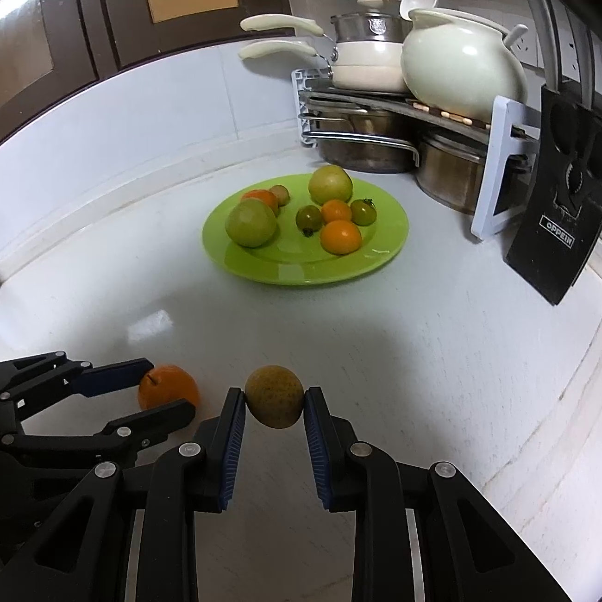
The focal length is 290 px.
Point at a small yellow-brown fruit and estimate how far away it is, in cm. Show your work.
Pixel: (273, 391)
Edges: (274, 365), (274, 428)
Size in the image = 428 - 365 = 63 px
Physical size: about 2.6 cm
Distance = focal length * physical size / size in the image = 290 * 2.6 / 63 = 12.0 cm
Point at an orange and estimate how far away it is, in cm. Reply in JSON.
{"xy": [340, 237], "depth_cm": 24.2}
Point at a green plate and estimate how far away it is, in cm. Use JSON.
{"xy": [291, 260], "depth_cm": 26.4}
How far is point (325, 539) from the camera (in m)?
0.121
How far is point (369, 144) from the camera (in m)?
0.344
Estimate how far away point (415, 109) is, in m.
0.229
